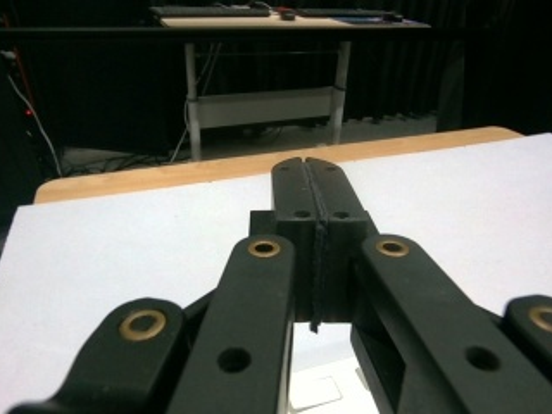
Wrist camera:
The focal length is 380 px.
[request] Find which of the spot at pixel [506, 30] and the spot at pixel [475, 223] lies farther from the camera.
[reply] the spot at pixel [506, 30]
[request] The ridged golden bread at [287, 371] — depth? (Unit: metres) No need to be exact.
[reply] There isn't a ridged golden bread in this view.
